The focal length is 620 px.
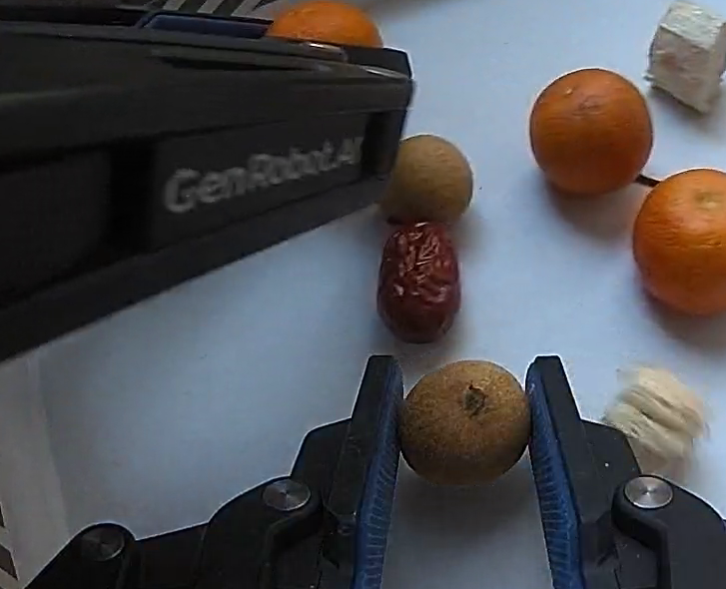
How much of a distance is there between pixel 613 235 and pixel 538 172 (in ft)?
0.09

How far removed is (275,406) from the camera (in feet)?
0.46

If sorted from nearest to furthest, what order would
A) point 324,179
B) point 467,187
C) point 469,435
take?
point 324,179, point 469,435, point 467,187

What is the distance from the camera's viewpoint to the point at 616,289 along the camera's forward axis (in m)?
0.14

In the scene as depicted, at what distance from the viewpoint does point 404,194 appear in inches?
5.69

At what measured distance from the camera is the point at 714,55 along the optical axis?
14.4 cm

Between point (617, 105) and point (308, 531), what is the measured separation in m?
0.11

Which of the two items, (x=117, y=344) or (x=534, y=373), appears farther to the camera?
(x=117, y=344)

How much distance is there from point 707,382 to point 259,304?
110 mm

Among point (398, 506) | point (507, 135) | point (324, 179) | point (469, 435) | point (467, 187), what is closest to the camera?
point (324, 179)

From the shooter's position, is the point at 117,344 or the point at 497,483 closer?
the point at 497,483

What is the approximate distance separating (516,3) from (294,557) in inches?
7.76

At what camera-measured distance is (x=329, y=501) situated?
8.3cm

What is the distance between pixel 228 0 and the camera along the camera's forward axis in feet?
0.61

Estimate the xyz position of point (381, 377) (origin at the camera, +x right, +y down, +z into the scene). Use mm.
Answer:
(3, 16, 114)

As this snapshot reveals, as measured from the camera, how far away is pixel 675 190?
121mm

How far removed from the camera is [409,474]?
0.13 m

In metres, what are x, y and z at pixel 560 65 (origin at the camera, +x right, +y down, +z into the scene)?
(0.063, -0.073, 0.180)

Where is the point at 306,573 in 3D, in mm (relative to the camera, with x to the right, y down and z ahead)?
(-8, 36, 73)

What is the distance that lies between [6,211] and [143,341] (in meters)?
0.13

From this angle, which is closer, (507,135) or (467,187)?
(467,187)

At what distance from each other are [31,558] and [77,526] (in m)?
0.02

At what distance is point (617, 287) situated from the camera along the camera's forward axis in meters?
0.14
